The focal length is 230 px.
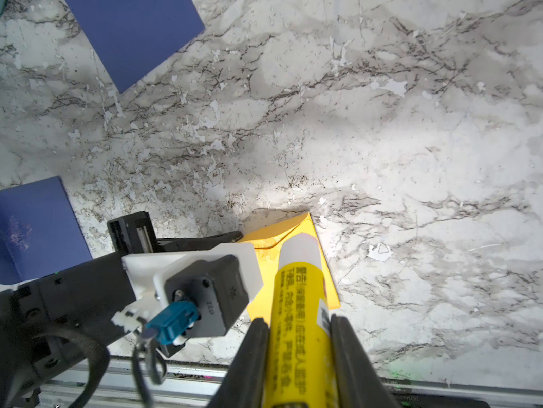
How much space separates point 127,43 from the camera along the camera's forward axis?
0.24 m

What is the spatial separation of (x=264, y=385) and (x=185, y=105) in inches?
9.58

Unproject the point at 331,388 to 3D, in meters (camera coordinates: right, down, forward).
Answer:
(0.016, 0.046, 0.059)

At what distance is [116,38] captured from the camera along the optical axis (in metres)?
0.24

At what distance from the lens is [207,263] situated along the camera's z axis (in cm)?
12.2

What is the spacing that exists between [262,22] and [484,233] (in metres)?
0.29

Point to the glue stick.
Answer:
(297, 293)

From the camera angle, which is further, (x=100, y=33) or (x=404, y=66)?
(x=100, y=33)

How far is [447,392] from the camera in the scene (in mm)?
255

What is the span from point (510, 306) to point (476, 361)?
0.07 meters

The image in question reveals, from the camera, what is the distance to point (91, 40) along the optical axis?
0.25 meters

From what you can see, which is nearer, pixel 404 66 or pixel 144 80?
pixel 404 66

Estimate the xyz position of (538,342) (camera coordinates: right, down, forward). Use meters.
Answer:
(0.297, 0.144, 0.224)

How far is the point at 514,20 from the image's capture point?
17.3cm

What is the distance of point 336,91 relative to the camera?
0.21 meters

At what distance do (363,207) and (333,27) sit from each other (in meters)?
0.16

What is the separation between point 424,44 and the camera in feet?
0.62

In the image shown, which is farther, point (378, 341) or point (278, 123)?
point (378, 341)
